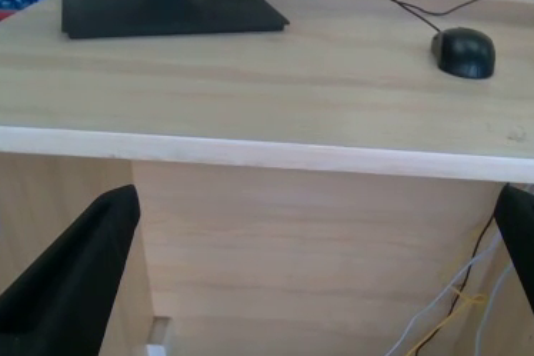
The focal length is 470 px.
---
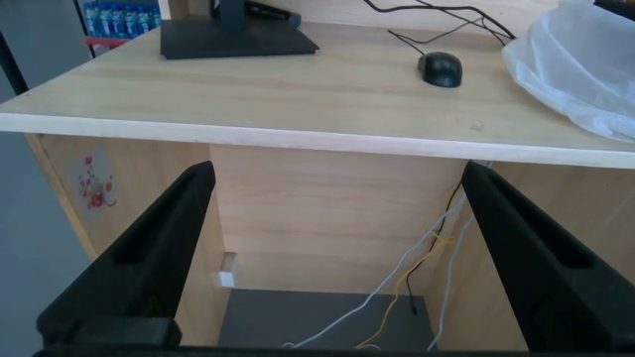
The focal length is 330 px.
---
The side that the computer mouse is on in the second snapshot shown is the right.
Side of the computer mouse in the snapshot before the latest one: right.
